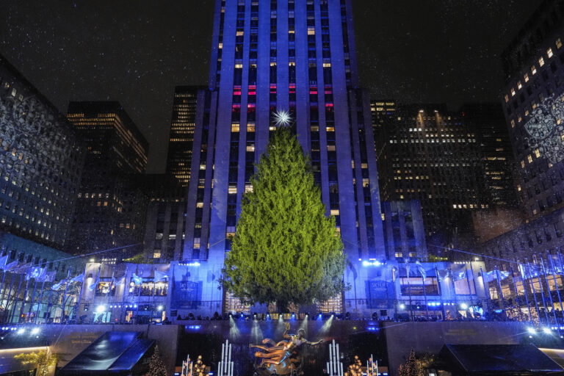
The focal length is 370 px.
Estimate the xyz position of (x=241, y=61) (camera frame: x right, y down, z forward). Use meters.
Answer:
(-6.26, -19.82, 57.28)

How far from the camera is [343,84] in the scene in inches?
2186

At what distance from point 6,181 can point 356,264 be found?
75414 millimetres

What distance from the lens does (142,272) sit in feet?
164

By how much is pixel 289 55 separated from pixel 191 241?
32.3 metres

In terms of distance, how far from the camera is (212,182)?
175 feet

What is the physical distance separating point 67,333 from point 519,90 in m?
83.8

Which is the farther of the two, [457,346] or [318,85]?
[318,85]

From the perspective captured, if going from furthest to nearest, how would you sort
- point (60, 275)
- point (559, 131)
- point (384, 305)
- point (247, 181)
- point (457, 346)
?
point (60, 275) > point (559, 131) > point (247, 181) > point (384, 305) > point (457, 346)

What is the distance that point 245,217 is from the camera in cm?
2706

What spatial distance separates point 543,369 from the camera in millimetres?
14664

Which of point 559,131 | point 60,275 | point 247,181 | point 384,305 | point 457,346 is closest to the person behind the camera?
point 457,346

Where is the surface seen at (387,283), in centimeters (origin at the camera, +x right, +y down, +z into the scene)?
(1280, 1164, 4447)

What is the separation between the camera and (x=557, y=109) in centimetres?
6175

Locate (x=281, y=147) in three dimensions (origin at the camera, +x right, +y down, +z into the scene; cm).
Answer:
(-3, -327, 2934)

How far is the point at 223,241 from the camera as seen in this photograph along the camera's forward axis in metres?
47.4

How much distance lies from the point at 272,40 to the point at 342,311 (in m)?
41.7

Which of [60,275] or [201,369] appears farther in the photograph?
[60,275]

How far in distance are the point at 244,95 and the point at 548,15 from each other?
187ft

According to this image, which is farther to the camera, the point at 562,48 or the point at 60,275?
the point at 60,275

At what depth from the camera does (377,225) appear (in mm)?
50906

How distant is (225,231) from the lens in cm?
4803

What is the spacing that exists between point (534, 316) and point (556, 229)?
1638 centimetres
